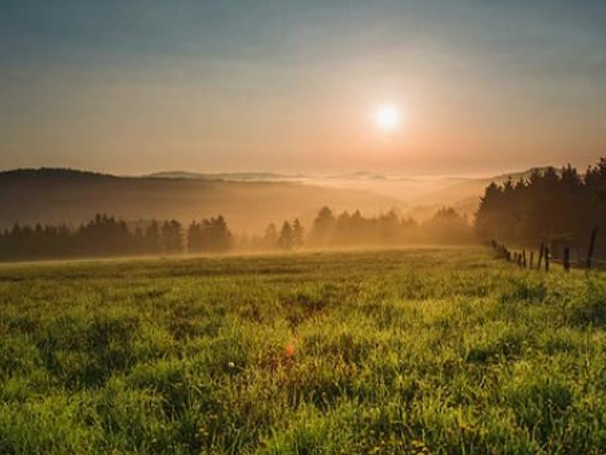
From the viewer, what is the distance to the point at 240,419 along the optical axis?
6.65m

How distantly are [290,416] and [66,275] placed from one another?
44822 mm

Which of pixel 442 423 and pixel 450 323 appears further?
pixel 450 323

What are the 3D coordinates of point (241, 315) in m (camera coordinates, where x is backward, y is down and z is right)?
(-15.05, 2.27, -1.58)

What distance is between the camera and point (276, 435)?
5875mm

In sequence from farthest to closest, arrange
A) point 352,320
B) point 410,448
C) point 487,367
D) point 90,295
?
point 90,295 > point 352,320 > point 487,367 > point 410,448

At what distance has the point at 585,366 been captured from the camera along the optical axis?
7.87 metres

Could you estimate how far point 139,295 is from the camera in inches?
904

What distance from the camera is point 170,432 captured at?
652 cm

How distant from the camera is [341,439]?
5705 millimetres

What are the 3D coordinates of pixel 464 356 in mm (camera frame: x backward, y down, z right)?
(-8964, 2040, 2557)

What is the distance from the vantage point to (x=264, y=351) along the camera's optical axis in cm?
981

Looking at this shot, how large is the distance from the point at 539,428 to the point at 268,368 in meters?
4.07

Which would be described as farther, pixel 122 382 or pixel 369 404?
pixel 122 382

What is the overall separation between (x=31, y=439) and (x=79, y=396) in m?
1.66

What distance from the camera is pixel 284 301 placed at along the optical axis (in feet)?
59.0

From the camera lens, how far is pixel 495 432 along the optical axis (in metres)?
5.62

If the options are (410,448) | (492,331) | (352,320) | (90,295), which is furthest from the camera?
(90,295)

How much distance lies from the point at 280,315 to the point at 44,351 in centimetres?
541

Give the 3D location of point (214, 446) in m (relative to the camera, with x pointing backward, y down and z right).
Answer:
(-5.96, 2.24, -0.90)

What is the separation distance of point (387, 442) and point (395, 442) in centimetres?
13

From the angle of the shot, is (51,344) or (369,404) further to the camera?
(51,344)

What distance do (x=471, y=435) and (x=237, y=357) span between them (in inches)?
188
